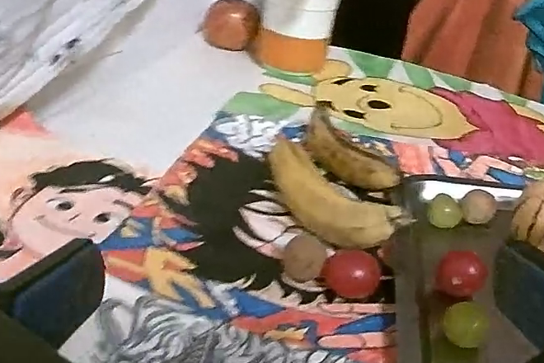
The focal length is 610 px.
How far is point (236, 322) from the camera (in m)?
0.297
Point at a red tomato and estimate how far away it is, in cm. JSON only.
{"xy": [354, 275], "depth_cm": 32.9}
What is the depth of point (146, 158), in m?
0.444
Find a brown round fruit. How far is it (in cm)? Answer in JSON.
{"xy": [231, 25], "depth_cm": 70.1}
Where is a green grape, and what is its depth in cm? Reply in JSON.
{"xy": [446, 215], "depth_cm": 42.0}
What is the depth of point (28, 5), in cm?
37.8
